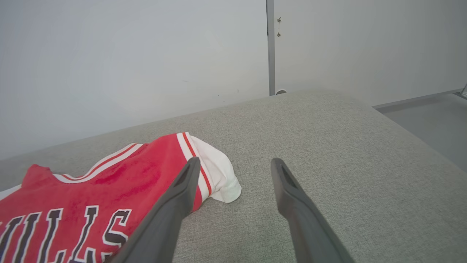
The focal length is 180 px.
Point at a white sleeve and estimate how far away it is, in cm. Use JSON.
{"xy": [226, 186], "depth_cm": 20.1}
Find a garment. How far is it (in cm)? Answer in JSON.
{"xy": [72, 216], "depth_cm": 17.8}
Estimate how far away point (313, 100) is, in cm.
36.7
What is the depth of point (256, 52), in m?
0.509
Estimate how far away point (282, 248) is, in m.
0.163
